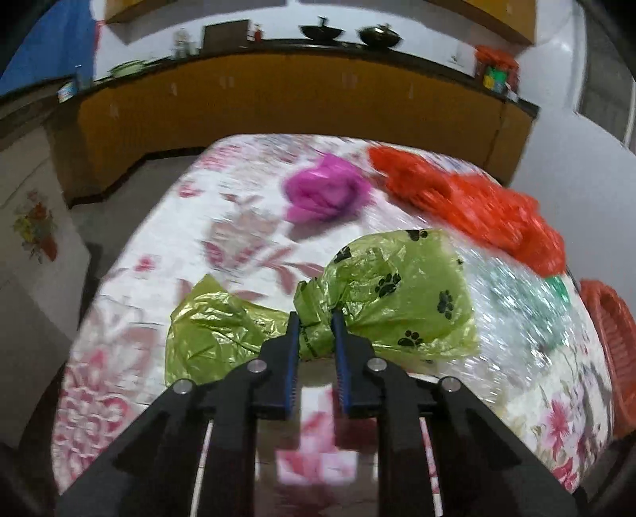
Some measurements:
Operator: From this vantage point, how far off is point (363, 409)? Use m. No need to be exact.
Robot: 0.06m
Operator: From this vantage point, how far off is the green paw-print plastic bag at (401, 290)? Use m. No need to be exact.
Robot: 0.13m
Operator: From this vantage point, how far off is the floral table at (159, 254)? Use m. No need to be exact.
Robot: 0.19m
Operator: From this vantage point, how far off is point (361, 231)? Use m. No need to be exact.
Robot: 0.23m
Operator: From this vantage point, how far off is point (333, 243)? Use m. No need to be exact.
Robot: 0.21m
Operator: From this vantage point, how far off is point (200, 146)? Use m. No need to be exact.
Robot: 1.48m
